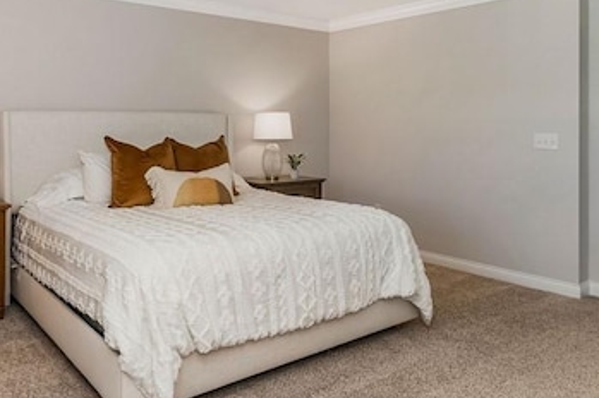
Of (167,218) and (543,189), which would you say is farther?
(543,189)

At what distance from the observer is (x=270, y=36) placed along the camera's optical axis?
17.6 ft

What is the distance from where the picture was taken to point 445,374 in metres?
3.05

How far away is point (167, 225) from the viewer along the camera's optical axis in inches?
118

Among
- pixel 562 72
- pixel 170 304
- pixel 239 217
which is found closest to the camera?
pixel 170 304

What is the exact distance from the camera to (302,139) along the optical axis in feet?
19.1

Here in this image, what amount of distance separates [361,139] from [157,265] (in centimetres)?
374

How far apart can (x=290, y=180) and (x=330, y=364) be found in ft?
7.60

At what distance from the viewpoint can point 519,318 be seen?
3.98 metres

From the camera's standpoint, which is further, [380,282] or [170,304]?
[380,282]

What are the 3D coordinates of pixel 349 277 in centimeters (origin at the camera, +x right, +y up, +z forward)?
(25, -41, 314)

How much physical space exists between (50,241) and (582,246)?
3.80 metres

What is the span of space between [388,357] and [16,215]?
259cm

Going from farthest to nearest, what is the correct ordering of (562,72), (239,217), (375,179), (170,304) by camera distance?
(375,179), (562,72), (239,217), (170,304)

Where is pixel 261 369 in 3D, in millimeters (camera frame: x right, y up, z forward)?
(-201, -823, 2827)

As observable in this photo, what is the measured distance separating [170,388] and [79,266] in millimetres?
794

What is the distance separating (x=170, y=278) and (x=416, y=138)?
138 inches

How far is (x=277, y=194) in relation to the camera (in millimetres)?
4346

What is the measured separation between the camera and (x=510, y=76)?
468 cm

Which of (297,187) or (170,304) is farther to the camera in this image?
(297,187)

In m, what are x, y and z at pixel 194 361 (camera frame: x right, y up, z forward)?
(-0.48, -0.71, 2.53)

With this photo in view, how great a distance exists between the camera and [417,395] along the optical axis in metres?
2.82

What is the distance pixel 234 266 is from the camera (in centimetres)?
262
